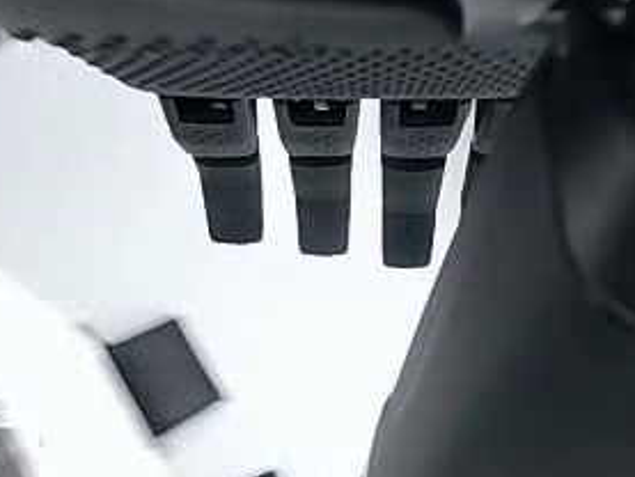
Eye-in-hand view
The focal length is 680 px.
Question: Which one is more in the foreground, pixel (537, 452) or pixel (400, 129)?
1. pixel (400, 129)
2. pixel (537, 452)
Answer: 2

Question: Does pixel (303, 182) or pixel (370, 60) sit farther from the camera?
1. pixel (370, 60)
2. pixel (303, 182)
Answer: 2

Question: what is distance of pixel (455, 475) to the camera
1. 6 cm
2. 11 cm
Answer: 1

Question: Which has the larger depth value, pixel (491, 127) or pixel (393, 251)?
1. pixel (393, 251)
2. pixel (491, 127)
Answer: 1

